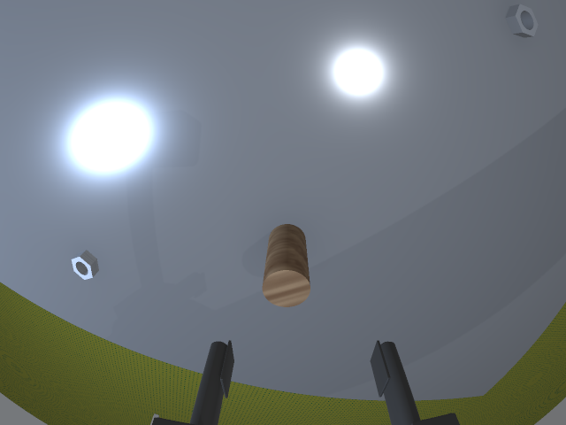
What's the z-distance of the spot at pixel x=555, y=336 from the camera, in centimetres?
121.2

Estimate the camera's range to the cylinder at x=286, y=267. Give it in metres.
0.169

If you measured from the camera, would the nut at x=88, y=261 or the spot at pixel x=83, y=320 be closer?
nut at x=88, y=261

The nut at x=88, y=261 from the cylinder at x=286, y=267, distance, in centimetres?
20.5

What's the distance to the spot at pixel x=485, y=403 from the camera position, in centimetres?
150.2

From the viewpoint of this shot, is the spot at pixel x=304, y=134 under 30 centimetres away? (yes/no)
Yes

